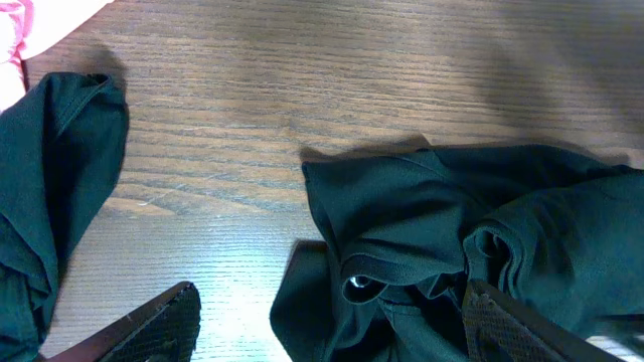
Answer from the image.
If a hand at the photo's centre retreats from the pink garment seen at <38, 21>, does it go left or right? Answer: right
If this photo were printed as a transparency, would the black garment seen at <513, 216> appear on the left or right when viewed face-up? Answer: right
